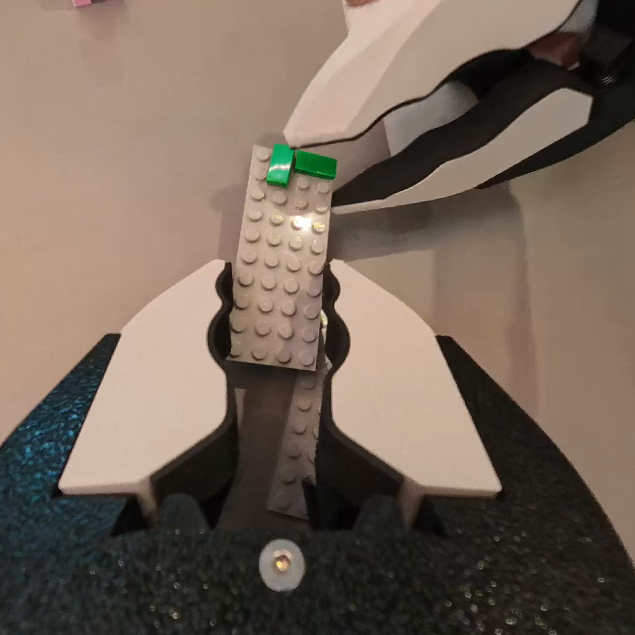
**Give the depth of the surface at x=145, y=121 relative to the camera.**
16.3 centimetres

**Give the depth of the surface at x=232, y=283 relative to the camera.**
13.2 centimetres

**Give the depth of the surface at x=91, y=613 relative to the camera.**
4.5 centimetres

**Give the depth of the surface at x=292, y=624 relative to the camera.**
4.7 centimetres

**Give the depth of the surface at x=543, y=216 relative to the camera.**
21.2 centimetres

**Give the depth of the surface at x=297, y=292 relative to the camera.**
13.7 centimetres

